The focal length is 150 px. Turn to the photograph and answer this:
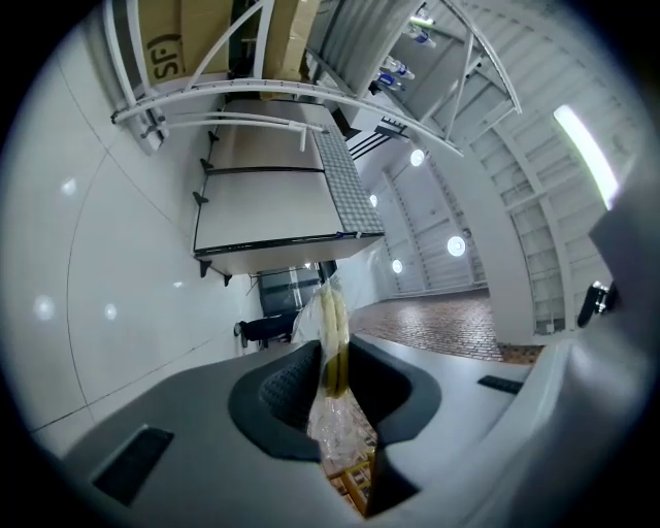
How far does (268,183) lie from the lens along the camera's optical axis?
55.10 inches

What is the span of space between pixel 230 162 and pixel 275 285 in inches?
187.78

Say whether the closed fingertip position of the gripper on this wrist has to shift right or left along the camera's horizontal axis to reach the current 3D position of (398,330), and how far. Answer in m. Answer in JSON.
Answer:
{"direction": "right", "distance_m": 1.224}

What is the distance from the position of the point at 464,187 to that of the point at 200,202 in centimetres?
261.0

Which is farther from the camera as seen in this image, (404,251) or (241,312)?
(404,251)

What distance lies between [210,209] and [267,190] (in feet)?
1.806

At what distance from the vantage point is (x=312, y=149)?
172.7cm

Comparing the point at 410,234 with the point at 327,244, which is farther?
the point at 410,234

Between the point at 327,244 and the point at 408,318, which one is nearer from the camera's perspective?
the point at 327,244

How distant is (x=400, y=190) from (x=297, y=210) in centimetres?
606.4

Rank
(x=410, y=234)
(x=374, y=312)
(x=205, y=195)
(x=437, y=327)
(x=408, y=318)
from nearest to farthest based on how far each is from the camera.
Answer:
(x=205, y=195), (x=437, y=327), (x=408, y=318), (x=374, y=312), (x=410, y=234)

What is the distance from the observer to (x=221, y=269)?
1439 mm

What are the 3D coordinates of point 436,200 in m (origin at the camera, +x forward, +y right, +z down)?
(4.491, 3.556, -2.021)

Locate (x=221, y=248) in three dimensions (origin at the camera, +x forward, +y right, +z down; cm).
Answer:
(105.5, -85.3, -9.4)

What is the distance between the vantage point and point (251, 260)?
1404mm

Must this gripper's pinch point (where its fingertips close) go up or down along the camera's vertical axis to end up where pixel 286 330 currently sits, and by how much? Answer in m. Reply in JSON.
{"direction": "down", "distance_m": 0.931}

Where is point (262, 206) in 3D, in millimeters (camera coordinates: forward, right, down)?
(1284, -618, -479)

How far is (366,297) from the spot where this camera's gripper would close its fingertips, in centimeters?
661.2

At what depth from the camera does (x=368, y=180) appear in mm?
6616

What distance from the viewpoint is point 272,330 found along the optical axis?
76.69 inches

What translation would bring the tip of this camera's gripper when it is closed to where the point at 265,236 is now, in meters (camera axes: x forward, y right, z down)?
(1.083, -0.541, -0.244)

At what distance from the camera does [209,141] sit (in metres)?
1.206

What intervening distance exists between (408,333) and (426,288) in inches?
149.36

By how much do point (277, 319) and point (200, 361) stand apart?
1304 mm

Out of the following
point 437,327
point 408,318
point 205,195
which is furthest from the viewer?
point 408,318

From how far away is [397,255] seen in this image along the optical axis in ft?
21.732

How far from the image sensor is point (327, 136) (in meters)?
1.884
